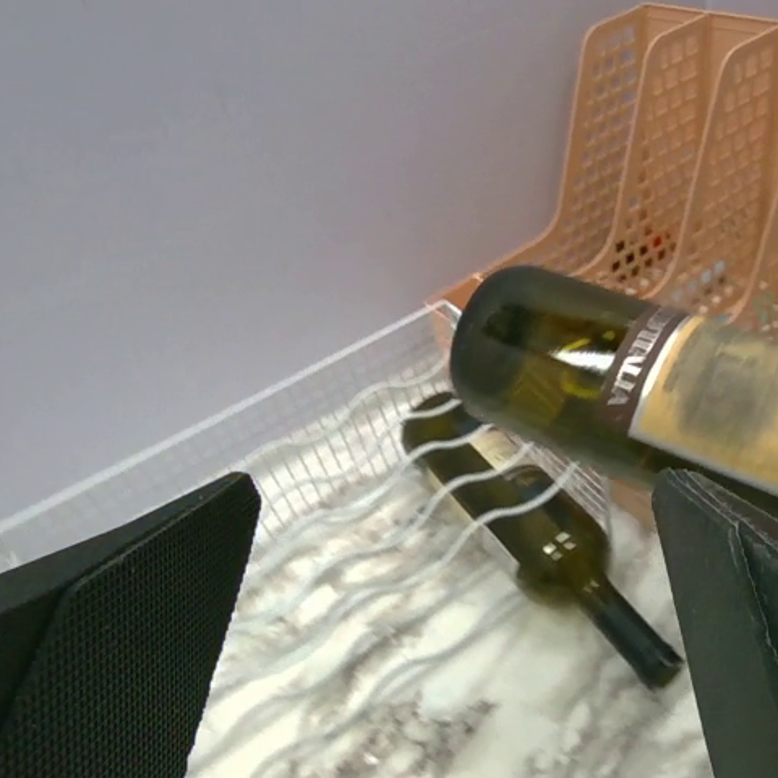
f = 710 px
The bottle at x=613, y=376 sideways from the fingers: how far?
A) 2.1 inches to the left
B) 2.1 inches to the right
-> B
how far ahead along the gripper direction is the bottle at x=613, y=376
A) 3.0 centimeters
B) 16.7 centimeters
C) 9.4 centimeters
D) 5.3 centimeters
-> C
